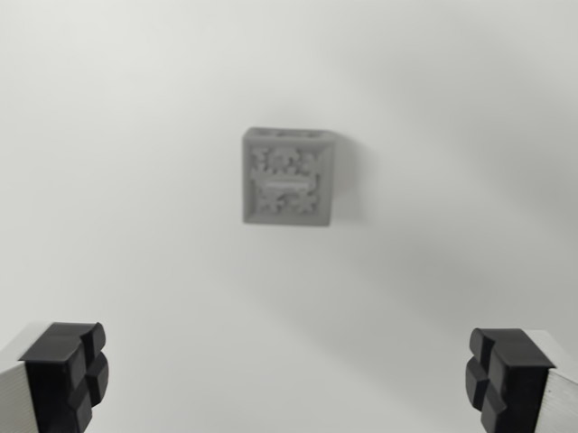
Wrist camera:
<question>Along the viewing direction, how far away is point column 276, row 409 in metres?</question>
<answer>0.378 m</answer>
<question>Tell me the distance between point column 23, row 241 and point column 61, row 38. [metres]</question>
<answer>0.147 m</answer>
<question>Need depth of point column 61, row 38 from the camera. [metres]</question>
<answer>0.298 m</answer>
<question>How far is point column 527, row 154 located from point column 276, row 409 in metres?</question>
<answer>0.275 m</answer>
<question>the depth at point column 302, row 381 in metres?</question>
<answer>0.371 m</answer>
<question>How far is point column 23, row 241 from me, looking through this camera in metres?</question>
<answer>0.336 m</answer>
<question>Estimate the distance between the camera and point column 330, row 324. [metres]</question>
<answer>0.357 m</answer>
<question>From this vantage point, how far off is point column 530, row 176 in metres?</question>
<answer>0.326 m</answer>
